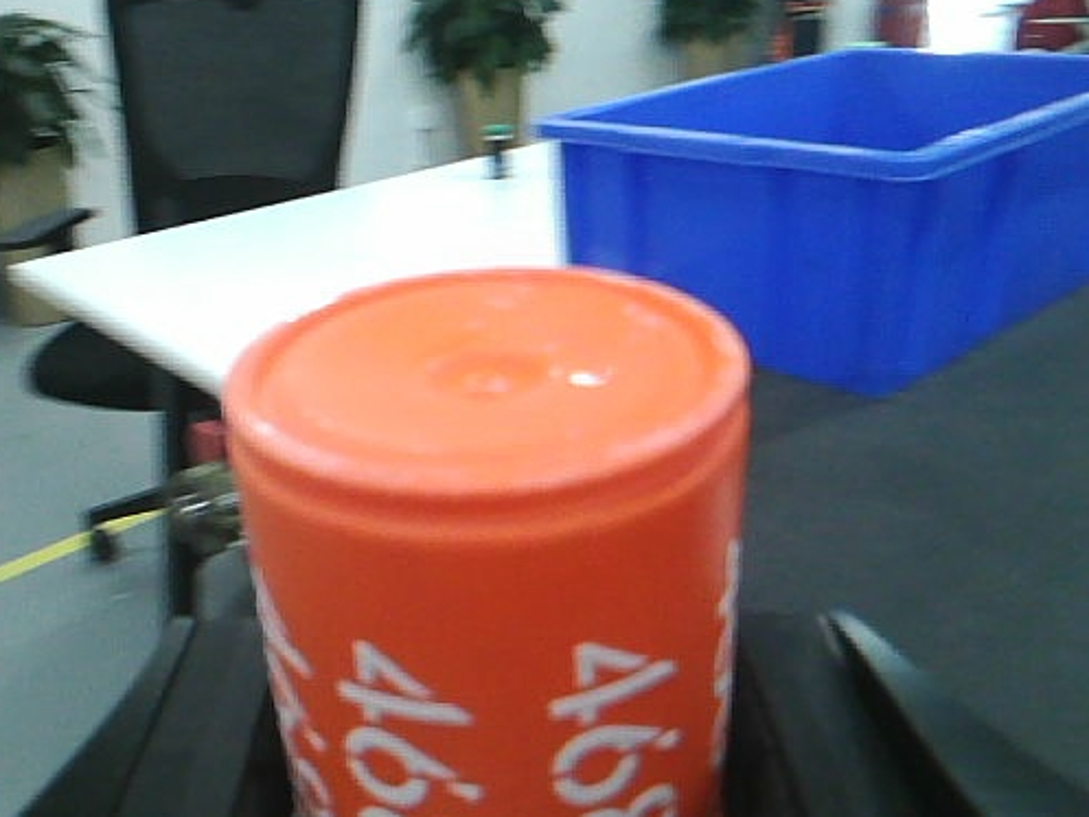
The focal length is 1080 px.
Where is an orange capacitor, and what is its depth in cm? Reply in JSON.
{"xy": [489, 625], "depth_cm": 7.7}
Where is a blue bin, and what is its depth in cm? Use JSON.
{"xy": [868, 211], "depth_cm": 72.6}
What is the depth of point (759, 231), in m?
0.797
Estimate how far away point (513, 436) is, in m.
0.079
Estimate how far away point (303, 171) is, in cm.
204.1
